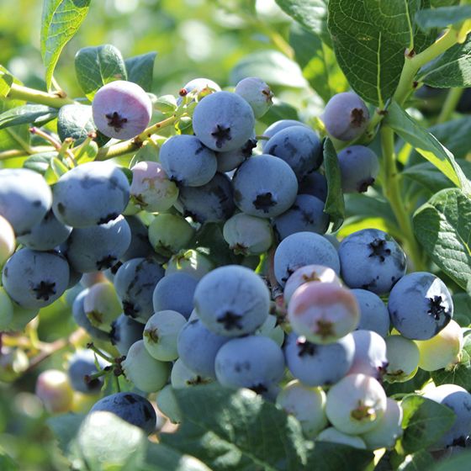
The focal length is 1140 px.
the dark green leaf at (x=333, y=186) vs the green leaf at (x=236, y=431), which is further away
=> The dark green leaf
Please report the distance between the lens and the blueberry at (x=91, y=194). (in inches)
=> Approximately 9 inches
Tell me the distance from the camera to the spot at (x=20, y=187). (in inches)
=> Approximately 9 inches
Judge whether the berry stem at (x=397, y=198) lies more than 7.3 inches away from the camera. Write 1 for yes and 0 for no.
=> 1
